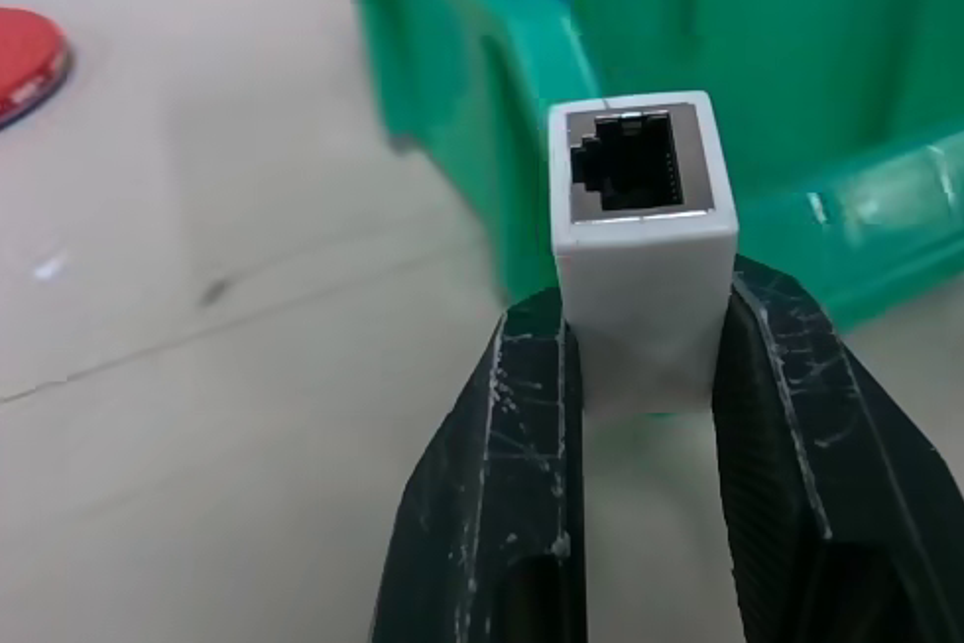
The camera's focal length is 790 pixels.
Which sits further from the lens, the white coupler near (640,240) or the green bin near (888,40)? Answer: The more distant is the green bin.
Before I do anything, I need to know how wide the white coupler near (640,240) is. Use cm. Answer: Approximately 1.8cm.
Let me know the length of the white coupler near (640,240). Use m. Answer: Best guess, 0.036m.
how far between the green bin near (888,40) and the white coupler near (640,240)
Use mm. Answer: approx 139mm
